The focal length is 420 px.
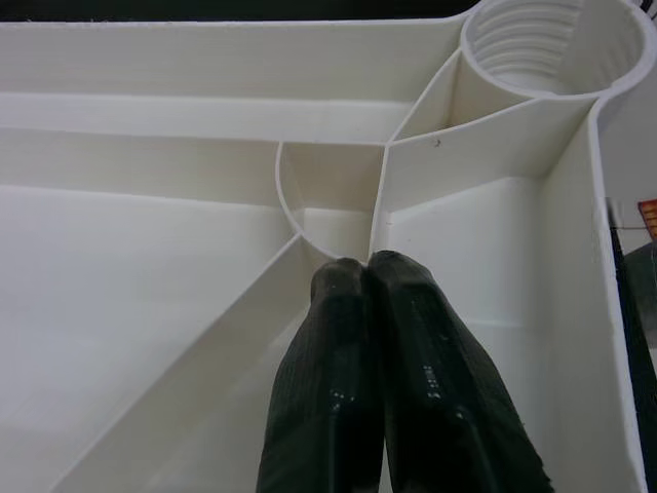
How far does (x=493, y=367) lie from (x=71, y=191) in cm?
16.7

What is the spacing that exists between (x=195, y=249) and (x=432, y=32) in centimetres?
10.3

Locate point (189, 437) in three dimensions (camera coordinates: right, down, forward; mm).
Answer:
(-37, 48, 106)

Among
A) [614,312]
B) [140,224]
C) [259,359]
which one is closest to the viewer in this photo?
[614,312]

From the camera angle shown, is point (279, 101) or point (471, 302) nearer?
point (471, 302)

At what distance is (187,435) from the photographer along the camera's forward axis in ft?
0.346

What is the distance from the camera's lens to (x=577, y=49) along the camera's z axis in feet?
0.375

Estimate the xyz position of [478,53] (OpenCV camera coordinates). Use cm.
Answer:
(4.6, -6.2, 13.2)

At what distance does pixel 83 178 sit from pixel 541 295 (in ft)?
0.537

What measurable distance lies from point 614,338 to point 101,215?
0.534ft

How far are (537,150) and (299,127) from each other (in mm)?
83

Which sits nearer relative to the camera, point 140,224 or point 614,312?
point 614,312

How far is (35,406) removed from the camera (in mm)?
114

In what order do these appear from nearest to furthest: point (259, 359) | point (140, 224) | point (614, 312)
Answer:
1. point (614, 312)
2. point (259, 359)
3. point (140, 224)

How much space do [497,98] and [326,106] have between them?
0.065 metres

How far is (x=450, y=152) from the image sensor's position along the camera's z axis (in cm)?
12.2

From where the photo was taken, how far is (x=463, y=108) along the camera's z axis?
136 millimetres

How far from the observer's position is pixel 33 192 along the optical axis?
0.166 meters

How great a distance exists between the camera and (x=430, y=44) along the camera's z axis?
0.134 meters

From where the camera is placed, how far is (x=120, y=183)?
155 millimetres

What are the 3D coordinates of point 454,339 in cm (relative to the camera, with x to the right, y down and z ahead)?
(1.8, 1.4, 6.3)

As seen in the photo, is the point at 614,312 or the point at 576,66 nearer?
the point at 614,312

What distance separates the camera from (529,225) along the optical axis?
0.122 m
